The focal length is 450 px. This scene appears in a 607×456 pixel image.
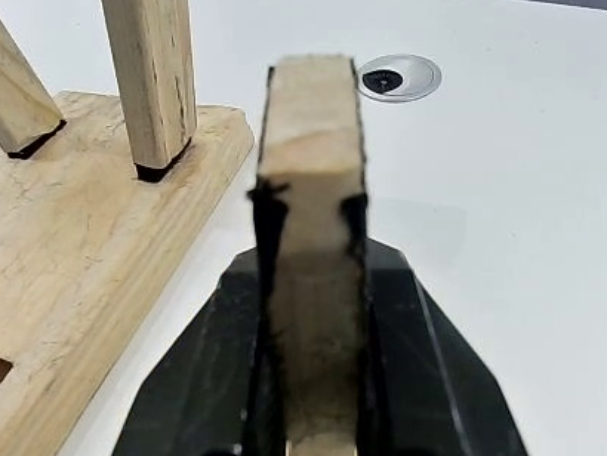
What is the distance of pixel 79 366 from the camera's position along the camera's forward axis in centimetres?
16.6

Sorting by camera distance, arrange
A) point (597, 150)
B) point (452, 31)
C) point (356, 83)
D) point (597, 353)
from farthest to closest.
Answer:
point (452, 31), point (597, 150), point (597, 353), point (356, 83)

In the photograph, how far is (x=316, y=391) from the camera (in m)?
0.070

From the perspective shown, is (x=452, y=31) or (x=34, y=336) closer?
(x=34, y=336)

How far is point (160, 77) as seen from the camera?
0.194 meters

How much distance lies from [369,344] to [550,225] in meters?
0.162

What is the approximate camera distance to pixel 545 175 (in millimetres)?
210

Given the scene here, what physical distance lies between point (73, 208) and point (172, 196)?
0.045m

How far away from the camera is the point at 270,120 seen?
63 mm

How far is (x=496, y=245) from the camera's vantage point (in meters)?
0.190

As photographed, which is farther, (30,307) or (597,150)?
(597,150)

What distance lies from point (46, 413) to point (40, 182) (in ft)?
0.373

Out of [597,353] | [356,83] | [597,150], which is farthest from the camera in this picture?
[597,150]

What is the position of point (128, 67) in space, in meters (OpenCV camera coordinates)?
(-0.073, -0.067, 0.190)

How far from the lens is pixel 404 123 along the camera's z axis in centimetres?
24.8

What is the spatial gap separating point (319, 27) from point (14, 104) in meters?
0.201

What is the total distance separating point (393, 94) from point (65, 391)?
0.721 feet

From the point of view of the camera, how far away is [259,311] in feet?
0.211

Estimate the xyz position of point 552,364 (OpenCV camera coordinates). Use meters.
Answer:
(0.088, 0.049, 0.156)

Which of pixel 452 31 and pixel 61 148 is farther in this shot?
pixel 452 31

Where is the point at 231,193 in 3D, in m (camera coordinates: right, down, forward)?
(-0.036, -0.018, 0.231)

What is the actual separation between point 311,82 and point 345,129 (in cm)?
1.3

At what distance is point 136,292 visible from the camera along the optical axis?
0.187 m
